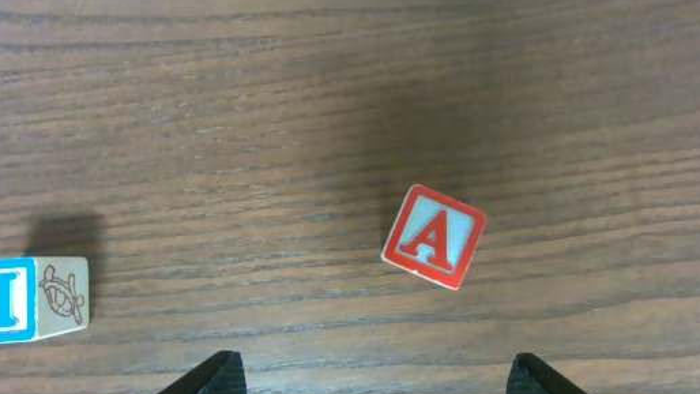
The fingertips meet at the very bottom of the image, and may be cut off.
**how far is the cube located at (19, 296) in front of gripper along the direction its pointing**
Measured along the approach axis, the fingertips are short of the cube located at (19, 296) by 5.5 centimeters.

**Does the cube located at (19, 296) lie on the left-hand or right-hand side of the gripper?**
To line up with the cube located at (19, 296), the gripper must shift left.

